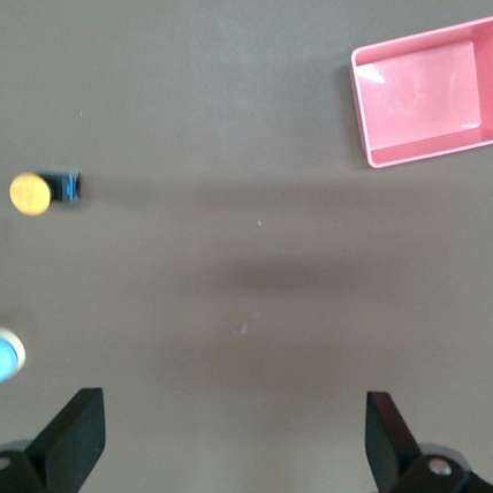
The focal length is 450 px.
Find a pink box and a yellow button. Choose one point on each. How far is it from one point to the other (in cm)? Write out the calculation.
Pink box: pixel (435, 93), depth ~ 46.9 cm
Yellow button: pixel (29, 189), depth ~ 43.3 cm
Difference in the image plane ~ 42.4 cm
Depth difference = 46.9 - 43.3 = 3.6 cm
Distance = sqrt(difference in the image plane**2 + depth difference**2) = sqrt(42.4**2 + 3.6**2) = 42.6 cm
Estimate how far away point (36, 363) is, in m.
0.572
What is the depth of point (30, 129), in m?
0.493
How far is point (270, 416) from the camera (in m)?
0.583
